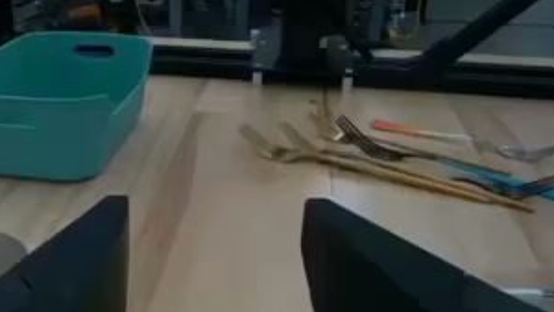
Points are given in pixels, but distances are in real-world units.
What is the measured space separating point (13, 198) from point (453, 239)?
333 mm

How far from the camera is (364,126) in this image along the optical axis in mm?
638

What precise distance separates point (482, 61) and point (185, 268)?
0.574 metres

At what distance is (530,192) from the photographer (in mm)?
531

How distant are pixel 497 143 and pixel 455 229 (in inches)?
7.53

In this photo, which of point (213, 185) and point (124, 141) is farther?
point (124, 141)

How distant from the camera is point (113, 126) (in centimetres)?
49.1

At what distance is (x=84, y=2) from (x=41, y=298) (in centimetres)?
316.1

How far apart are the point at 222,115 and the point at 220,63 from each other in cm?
14.2

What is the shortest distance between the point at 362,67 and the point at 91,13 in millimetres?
2401

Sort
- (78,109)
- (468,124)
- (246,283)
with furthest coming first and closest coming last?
(468,124) > (78,109) > (246,283)

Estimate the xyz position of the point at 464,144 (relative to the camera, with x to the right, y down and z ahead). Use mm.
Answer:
(176, -12, 616)

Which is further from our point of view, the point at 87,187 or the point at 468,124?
the point at 468,124

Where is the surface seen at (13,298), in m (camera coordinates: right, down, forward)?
(-0.029, 0.016, 0.064)

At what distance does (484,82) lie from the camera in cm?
75.6

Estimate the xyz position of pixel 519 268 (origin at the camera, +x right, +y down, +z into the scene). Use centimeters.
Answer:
(15.7, 7.4, 43.2)

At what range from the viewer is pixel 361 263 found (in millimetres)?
86

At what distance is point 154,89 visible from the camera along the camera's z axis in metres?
0.706

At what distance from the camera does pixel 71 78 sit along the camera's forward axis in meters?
0.633

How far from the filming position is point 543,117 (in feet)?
2.308

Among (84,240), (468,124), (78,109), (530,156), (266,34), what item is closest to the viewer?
(84,240)

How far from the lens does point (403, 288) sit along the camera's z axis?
0.248 feet

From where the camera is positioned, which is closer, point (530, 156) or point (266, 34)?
point (530, 156)
